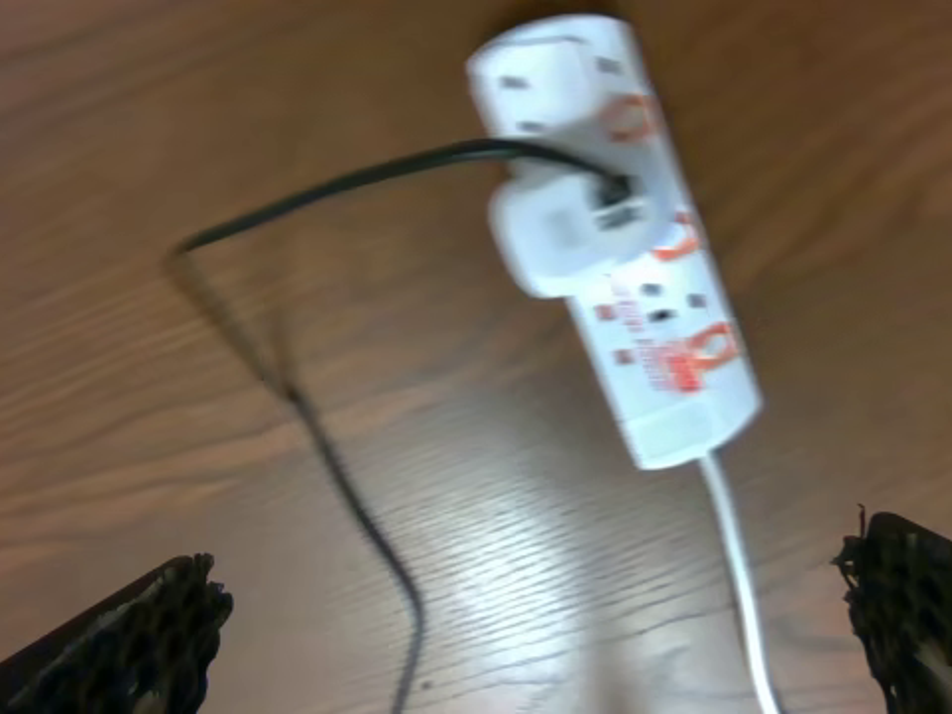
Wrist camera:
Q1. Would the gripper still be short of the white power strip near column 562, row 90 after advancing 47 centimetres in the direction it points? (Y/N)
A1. N

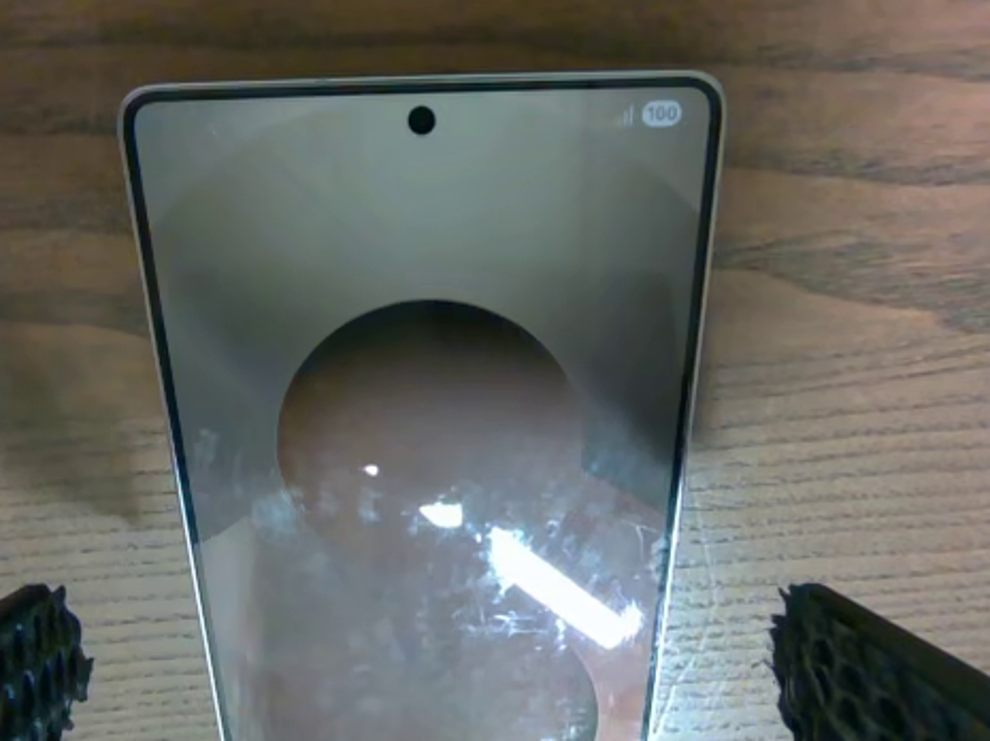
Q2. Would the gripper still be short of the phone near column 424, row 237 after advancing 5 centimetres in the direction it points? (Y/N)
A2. N

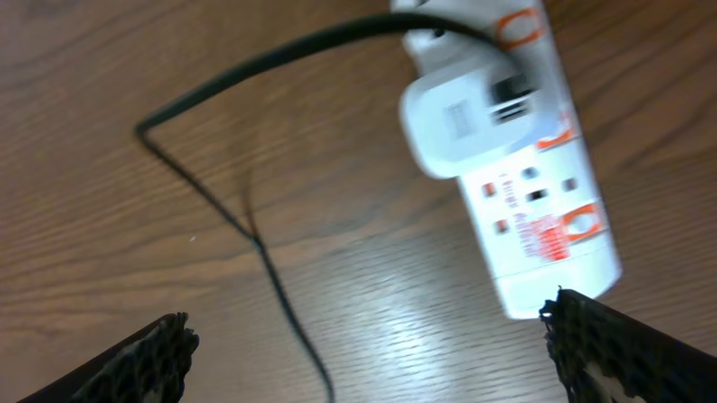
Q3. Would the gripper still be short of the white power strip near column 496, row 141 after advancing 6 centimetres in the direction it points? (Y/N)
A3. Y

